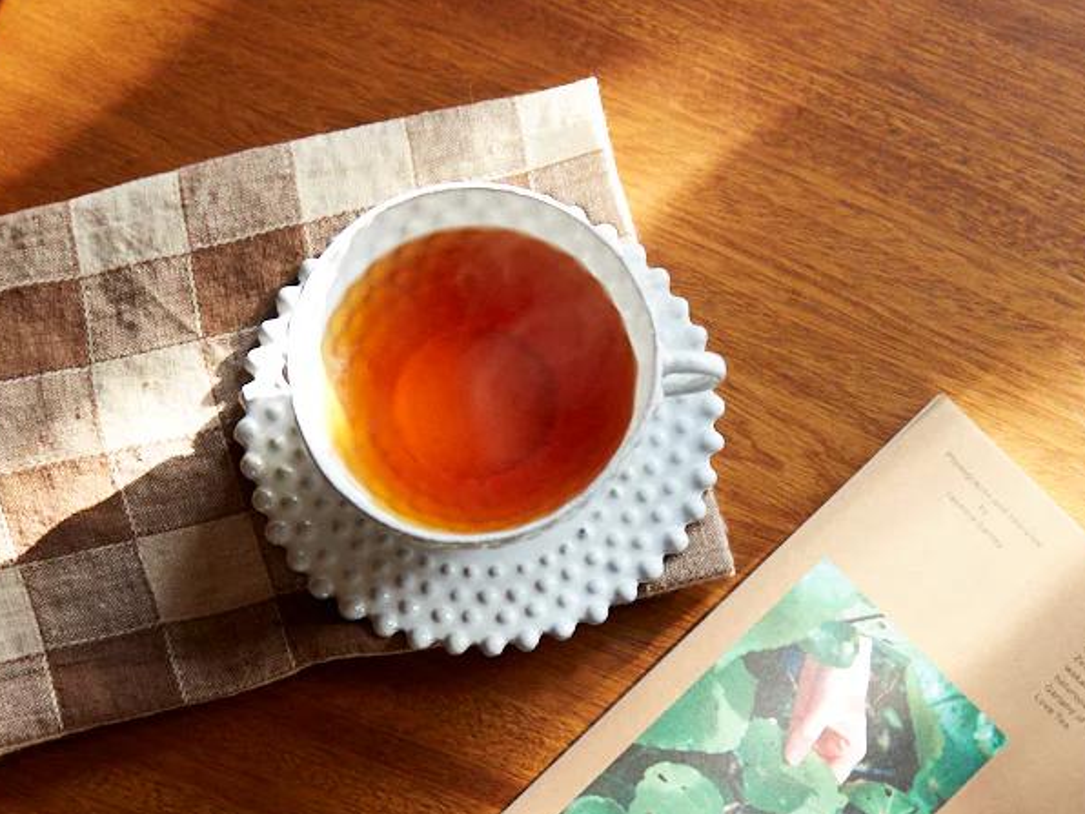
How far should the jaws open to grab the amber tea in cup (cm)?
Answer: Approximately 9.0 cm.
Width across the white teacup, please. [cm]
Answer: Approximately 10.2 cm.
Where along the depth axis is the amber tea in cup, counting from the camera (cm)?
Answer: Approximately 78.7 cm.
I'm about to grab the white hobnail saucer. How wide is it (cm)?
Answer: Approximately 13.1 cm.
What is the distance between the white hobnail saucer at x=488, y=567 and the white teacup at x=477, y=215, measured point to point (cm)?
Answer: Approximately 10.3 cm.
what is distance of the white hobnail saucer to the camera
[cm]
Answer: Approximately 80.1 cm.
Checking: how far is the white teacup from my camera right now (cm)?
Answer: Approximately 78.1 cm.
